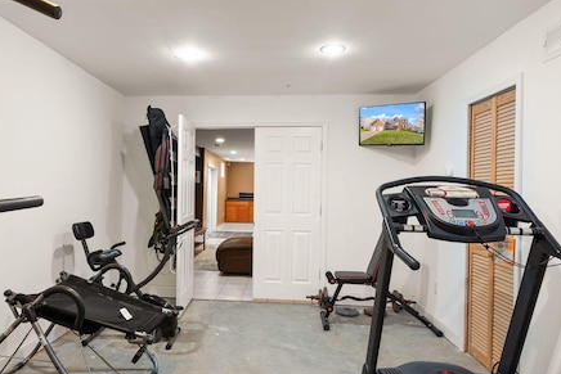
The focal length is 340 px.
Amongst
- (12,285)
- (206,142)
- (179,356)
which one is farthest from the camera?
(206,142)

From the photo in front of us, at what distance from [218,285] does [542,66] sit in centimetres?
399

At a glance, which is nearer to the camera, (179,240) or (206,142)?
(179,240)

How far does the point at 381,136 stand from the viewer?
3.90m

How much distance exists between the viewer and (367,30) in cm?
250

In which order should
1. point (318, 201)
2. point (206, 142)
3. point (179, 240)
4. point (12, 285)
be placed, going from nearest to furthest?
point (12, 285), point (179, 240), point (318, 201), point (206, 142)

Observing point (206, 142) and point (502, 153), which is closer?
point (502, 153)

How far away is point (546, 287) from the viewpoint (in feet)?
7.13

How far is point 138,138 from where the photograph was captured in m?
3.99

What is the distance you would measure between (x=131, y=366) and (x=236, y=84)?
9.21 ft

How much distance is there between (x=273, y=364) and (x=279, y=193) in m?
1.98

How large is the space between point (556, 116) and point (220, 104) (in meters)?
3.04

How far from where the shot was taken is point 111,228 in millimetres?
3657

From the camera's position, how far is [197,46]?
2.66m

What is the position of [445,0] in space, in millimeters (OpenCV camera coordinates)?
(946, -1090, 2154)

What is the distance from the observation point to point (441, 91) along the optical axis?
3.57 meters

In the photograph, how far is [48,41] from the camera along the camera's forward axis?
8.08 feet

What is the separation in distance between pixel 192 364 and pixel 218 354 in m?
0.25

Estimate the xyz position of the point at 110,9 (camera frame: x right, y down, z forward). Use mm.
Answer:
(-1079, -1117, 2052)

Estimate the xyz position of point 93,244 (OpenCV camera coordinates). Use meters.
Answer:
(-1.92, 0.59, 3.29)

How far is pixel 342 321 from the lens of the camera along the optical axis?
3.57 meters

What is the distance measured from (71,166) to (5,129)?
0.79 metres

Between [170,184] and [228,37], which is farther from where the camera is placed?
[170,184]
